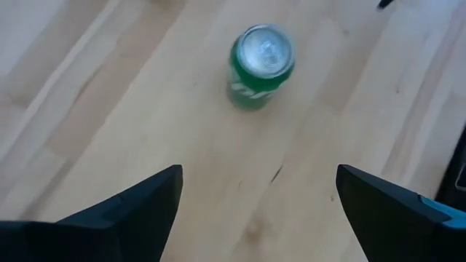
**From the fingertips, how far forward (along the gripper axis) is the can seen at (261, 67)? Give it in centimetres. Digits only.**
13.1

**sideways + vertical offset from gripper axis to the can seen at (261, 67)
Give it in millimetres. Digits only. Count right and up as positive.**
(14, 38)

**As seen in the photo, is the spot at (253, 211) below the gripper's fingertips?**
yes

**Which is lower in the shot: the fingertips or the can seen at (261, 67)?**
the fingertips

